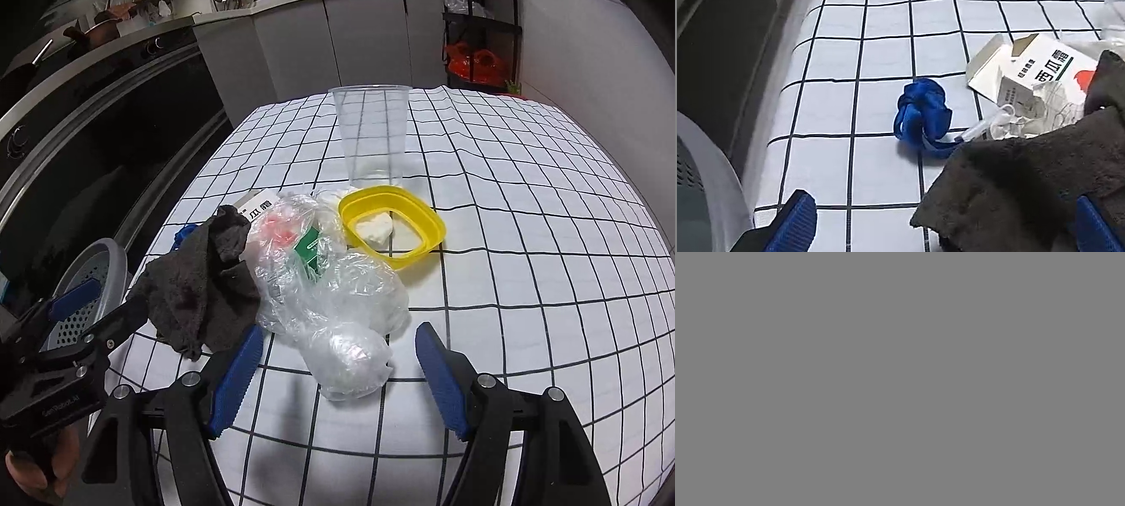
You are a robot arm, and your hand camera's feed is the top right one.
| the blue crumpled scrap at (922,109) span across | 3cm |
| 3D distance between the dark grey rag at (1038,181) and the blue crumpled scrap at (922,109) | 8cm |
